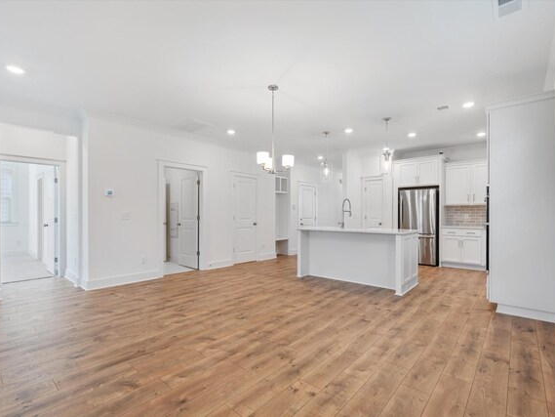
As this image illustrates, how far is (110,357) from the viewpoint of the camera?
95.8 inches

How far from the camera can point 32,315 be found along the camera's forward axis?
11.4ft

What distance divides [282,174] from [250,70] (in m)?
5.13

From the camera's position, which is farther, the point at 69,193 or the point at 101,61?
the point at 69,193

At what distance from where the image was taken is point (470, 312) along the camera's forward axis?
3370 mm

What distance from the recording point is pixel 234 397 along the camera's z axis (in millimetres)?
1875

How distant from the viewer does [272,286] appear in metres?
4.67

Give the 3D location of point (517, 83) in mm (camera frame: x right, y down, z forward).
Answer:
(2950, -1533, 3408)

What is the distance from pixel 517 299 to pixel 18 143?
7.69 meters

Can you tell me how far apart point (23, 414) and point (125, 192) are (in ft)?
12.2

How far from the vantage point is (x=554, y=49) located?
2.65 m

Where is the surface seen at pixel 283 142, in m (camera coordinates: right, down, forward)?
(0.14, -1.49, 6.44)

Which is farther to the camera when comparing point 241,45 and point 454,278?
point 454,278

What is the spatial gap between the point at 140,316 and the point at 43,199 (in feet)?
17.9

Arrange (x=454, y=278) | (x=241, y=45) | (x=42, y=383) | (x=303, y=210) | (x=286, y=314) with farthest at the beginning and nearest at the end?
(x=303, y=210) → (x=454, y=278) → (x=286, y=314) → (x=241, y=45) → (x=42, y=383)

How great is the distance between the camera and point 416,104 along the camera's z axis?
4145 millimetres

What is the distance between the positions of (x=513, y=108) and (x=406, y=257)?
7.54 feet

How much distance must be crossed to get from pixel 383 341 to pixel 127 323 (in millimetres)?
2682

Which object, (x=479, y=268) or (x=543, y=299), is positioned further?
(x=479, y=268)

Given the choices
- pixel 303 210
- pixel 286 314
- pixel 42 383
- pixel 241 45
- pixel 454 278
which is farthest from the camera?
pixel 303 210

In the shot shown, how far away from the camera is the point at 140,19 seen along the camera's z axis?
2.40 m

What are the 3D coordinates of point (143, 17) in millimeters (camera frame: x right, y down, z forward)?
(-1086, -1560, 2378)

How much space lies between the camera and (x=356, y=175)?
7528 millimetres
